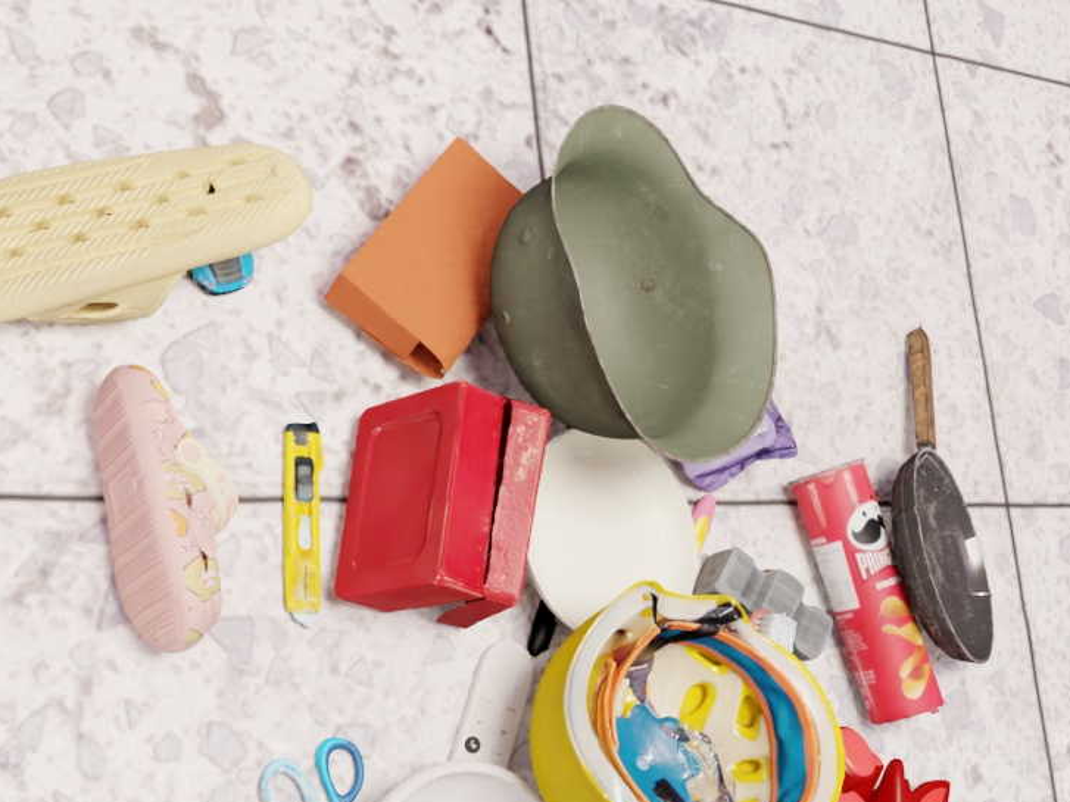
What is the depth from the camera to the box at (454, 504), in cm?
98.2
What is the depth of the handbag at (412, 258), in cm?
106.3
